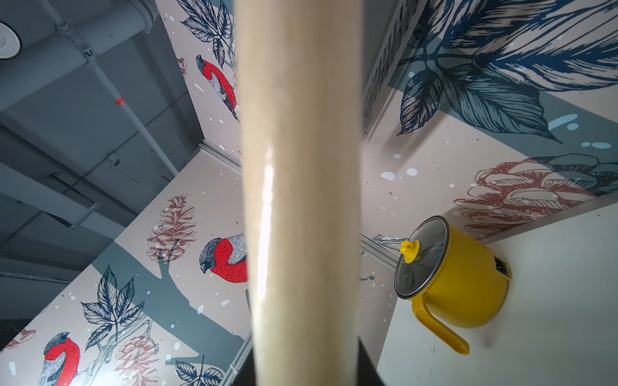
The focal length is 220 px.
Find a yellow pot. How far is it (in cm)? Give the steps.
Location: (451, 276)
Opposite edges: (419, 321), (475, 240)
Apparent size = √((475 - 419)² + (321 - 240)²) = 98 px
Physical size ≈ 17.0 cm
Distance = focal length × physical size / apparent size = 220 × 17.0 / 98 = 38.2 cm
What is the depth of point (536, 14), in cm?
24.4
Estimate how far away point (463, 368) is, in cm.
37.0
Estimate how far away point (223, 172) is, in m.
0.92
